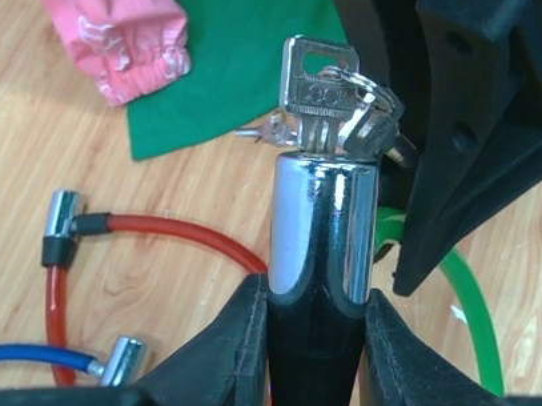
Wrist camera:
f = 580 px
true distance point (508,12) to point (381,132): 35 millimetres.
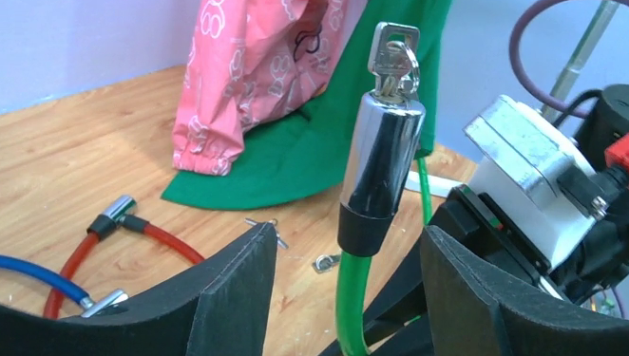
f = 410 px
true distance point (158,324) to point (384,107): 88 millimetres.
